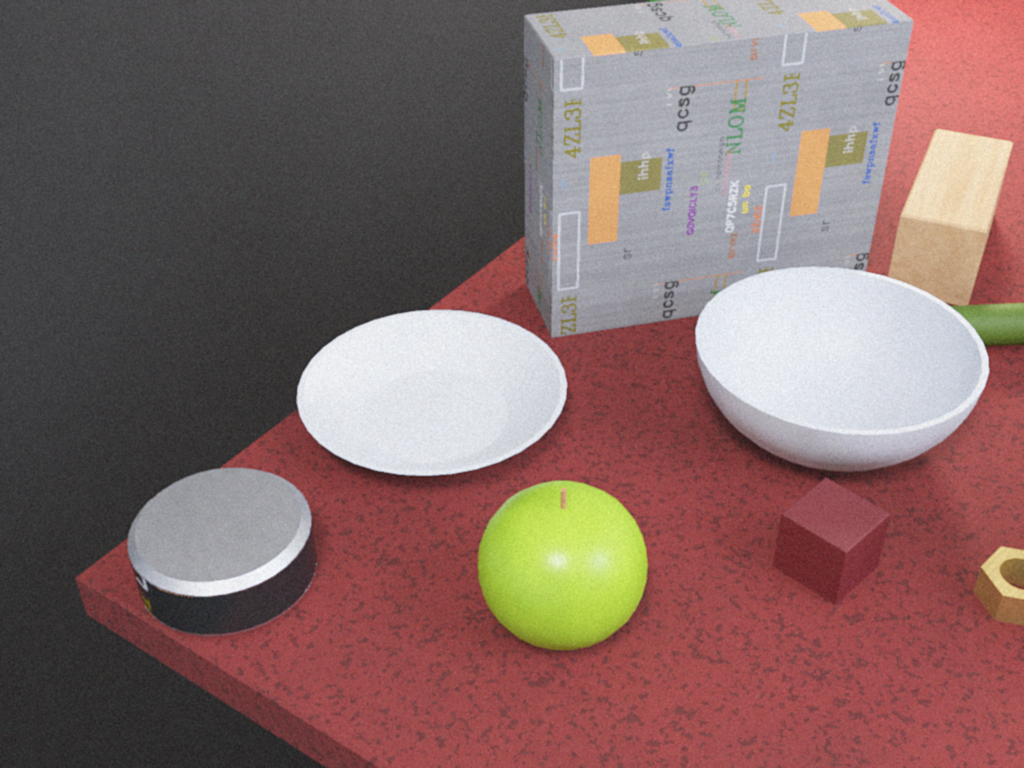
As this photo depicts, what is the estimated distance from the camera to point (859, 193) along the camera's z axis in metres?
0.746

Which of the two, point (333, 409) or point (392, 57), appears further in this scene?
point (392, 57)

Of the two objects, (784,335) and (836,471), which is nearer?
(836,471)

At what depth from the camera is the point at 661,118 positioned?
68.3cm

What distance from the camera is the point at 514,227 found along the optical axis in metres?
1.413

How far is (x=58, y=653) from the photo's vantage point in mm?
1030

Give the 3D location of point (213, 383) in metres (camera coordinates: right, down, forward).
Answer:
(-0.259, 0.000, 1.075)

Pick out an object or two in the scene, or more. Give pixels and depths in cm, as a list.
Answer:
- bowl [839, 366]: 71.6 cm
- plate [431, 392]: 70.8 cm

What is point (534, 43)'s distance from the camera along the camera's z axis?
0.683 m

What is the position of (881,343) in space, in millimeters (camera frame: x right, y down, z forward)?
(212, -23, 710)

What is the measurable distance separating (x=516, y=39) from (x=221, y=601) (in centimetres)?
87.1

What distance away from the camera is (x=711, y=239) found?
740mm

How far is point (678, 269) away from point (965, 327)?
0.556 ft

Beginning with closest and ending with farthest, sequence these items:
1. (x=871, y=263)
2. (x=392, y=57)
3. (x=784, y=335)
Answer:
1. (x=784, y=335)
2. (x=871, y=263)
3. (x=392, y=57)

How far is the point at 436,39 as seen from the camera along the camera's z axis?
1171 millimetres

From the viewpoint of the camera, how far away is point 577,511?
1.752ft

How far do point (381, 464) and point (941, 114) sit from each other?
60.5 cm

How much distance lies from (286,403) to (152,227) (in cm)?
26.6
